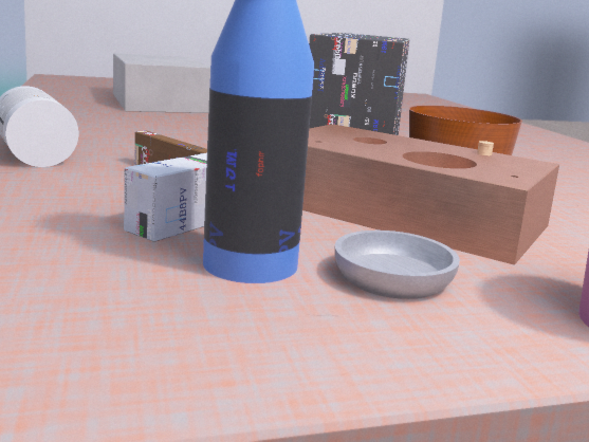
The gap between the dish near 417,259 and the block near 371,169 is 34 millimeters.
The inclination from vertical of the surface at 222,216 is 0°.
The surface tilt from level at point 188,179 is 90°.
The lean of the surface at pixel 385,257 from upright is 88°.
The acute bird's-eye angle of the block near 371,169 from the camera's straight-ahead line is 59°.
